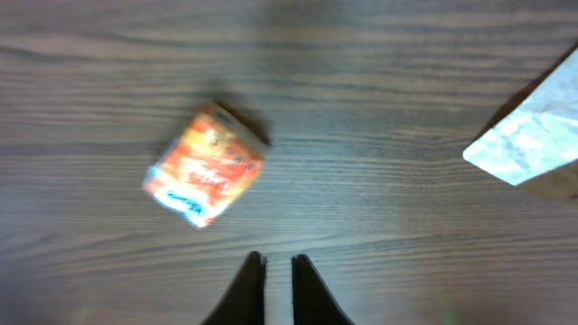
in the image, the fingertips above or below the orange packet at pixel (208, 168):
below
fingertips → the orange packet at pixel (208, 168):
10 cm
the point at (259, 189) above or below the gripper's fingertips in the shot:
above
